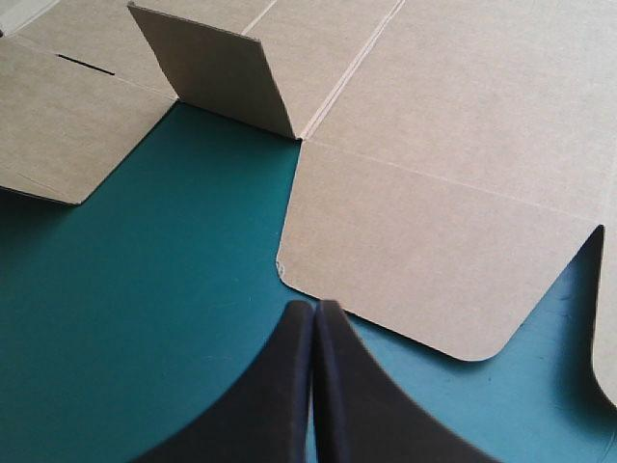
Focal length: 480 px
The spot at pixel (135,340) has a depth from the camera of 24.5 centimeters.
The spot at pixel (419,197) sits 28.6 centimeters from the camera.
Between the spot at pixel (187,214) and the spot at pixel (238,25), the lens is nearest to the spot at pixel (187,214).
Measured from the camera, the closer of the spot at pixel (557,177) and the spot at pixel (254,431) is the spot at pixel (254,431).
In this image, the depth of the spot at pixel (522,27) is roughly 37.1 centimeters.
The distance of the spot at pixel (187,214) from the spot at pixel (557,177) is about 22.5 centimeters.
